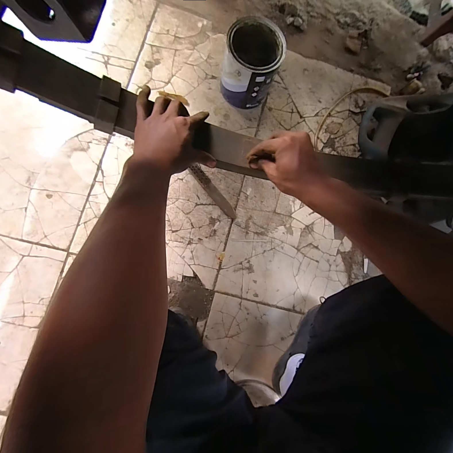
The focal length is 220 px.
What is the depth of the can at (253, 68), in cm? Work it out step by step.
Endpoints: (260, 16), (244, 109)
Actual size ≈ 26.6 cm
Size in pixels = √((260 - 244)² + (109 - 16)²) = 94 px
Distance = focal length × actual size / size in pixels = 220 × 26.6 / 94 = 62.3 cm
